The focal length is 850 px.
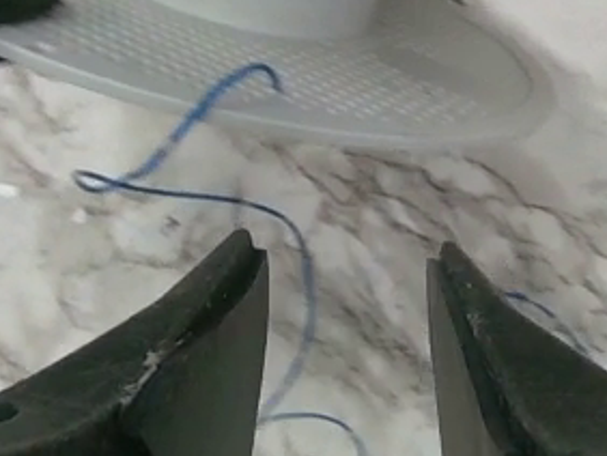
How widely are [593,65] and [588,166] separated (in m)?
0.050

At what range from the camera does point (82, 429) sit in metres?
0.075

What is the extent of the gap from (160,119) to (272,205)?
0.072 meters

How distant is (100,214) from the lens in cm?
41.7

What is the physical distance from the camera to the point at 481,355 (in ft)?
0.307

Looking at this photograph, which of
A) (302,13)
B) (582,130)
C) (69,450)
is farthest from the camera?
(582,130)

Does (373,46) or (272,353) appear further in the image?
(272,353)

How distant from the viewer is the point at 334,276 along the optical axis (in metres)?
0.393

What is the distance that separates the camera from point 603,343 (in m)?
0.369

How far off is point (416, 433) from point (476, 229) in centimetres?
9.5

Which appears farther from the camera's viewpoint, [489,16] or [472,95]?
[489,16]

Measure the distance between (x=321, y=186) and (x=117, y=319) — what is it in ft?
0.373

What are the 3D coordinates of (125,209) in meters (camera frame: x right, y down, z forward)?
(-0.085, -0.010, 0.416)

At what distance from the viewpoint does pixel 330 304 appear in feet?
1.285

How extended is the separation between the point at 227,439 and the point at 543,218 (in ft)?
0.963

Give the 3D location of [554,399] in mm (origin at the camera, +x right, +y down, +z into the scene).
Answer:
(24, 16, 80)

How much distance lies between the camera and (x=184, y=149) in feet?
1.364

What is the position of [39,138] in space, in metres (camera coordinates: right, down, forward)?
(-0.130, -0.045, 0.429)

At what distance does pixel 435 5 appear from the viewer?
296 millimetres

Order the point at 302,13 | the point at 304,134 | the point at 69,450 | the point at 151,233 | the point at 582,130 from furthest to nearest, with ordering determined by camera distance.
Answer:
the point at 151,233 → the point at 582,130 → the point at 302,13 → the point at 304,134 → the point at 69,450

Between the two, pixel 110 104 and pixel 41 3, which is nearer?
pixel 41 3

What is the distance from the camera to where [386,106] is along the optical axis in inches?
7.59

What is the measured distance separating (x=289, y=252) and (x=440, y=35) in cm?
16.2
